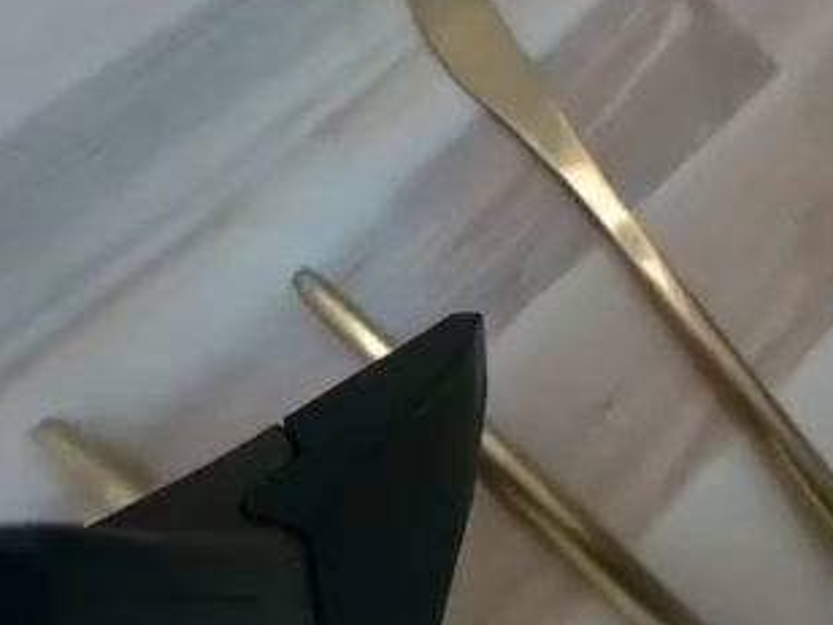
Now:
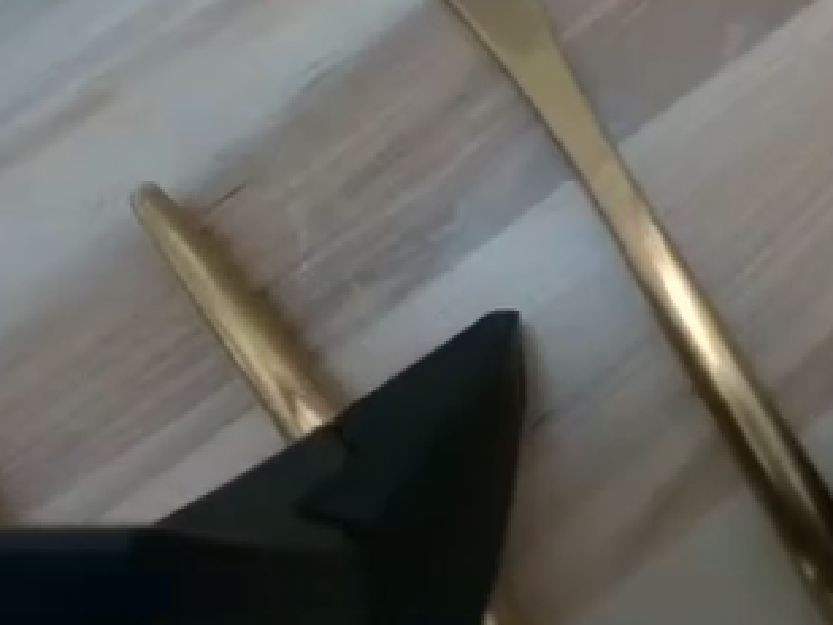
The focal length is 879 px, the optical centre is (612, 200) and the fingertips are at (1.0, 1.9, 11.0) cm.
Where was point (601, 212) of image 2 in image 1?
[627, 259]
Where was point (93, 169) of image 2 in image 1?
[250, 254]
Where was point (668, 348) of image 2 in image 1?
[681, 346]
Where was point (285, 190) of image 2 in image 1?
[399, 262]
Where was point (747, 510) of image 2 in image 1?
[744, 449]
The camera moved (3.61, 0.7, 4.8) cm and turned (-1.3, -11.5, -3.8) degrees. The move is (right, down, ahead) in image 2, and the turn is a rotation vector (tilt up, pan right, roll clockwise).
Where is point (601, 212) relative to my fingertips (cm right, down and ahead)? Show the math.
Same point in image 1: (627, 259)
Lens distortion: small
With the camera's turn undone = (627, 259) rotated by (1.3, 11.5, 3.8) degrees = (803, 247)
Parallax in x = 803 − 601 = 202 px
Pixels from centre = 803 − 612 = 191 px
Depth = (focal length × move right − pixels from centre × move ahead) / parallax = (879 × 3.61 − 191 × 4.8) / 202 = (3173.19 − 916.8) / 202 = 2256.39 / 202 = 11.2 cm
Right of the camera = (x − centre x) × depth / focal length = (601 − 612) × 11.2 / 879 = -0.1 cm
Down from the camera = (y − centre y) × depth / focal length = (212 − 200) × 11.2 / 879 = 0.2 cm
Offset = (right, down, depth) − fingertips = (-0.1, 0.2, 11.2) − (1.0, 1.9, 11.0) = (-1.1, -1.7, 0.2) cm
Between the fingers? maybe
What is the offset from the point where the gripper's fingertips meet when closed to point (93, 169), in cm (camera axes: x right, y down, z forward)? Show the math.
Same point in image 1: (250, 254)
Lens distortion: small
With the camera's turn undone = (250, 254) rotated by (1.3, 11.5, 3.8) degrees = (441, 214)
Parallax in x = 441 − 93 = 348 px
Pixels from centre = 441 − 612 = -171 px
Depth = (focal length × move right − pixels from centre × move ahead) / parallax = (879 × 3.61 − (-171) × 4.8) / 348 = (3173.19 − (-820.8)) / 348 = 3993.99 / 348 = 11.5 cm
Right of the camera = (x − centre x) × depth / focal length = (93 − 612) × 11.5 / 879 = -6.8 cm
Down from the camera = (y − centre y) × depth / focal length = (169 − 200) × 11.5 / 879 = -0.4 cm
Offset = (right, down, depth) − fingertips = (-6.8, -0.4, 11.5) − (1.0, 1.9, 11.0) = (-7.8, -2.3, 0.5) cm
Between the fingers? no
